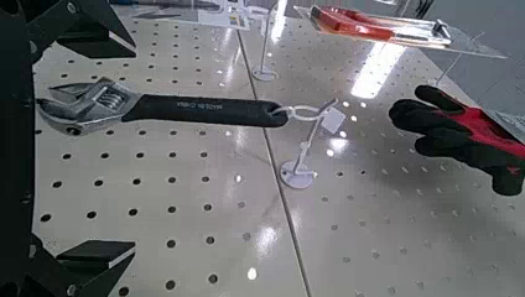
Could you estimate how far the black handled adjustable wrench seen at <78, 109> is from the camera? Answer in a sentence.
The camera is 14.8 centimetres from the black handled adjustable wrench seen at <78, 109>.
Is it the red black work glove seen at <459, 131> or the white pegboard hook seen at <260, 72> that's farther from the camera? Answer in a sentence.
The white pegboard hook sits farther back.
